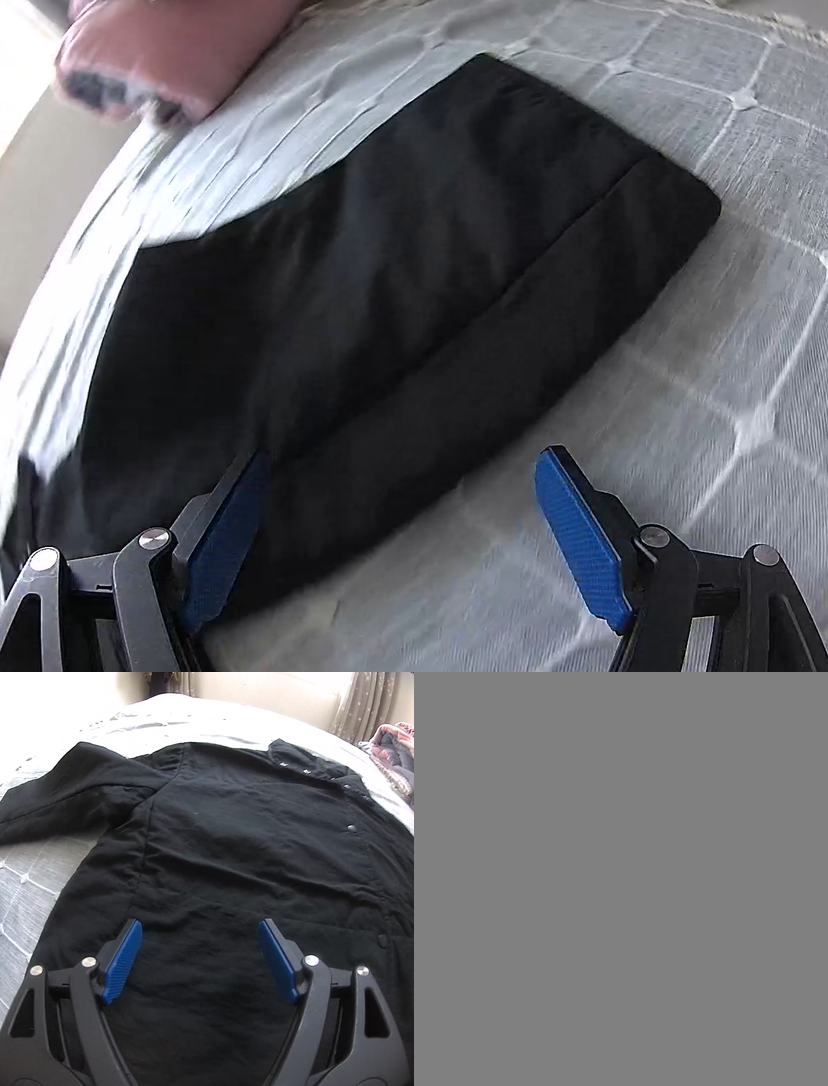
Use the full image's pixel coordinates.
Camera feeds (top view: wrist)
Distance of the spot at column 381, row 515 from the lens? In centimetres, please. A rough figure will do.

12 centimetres

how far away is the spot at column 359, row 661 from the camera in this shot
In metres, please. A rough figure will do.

0.10 metres

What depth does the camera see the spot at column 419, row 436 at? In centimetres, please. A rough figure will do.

12 centimetres

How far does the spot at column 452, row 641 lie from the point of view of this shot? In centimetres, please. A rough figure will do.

10 centimetres

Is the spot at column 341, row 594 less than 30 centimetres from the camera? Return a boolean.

true

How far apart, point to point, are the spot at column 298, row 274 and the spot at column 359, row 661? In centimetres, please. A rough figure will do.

15 centimetres

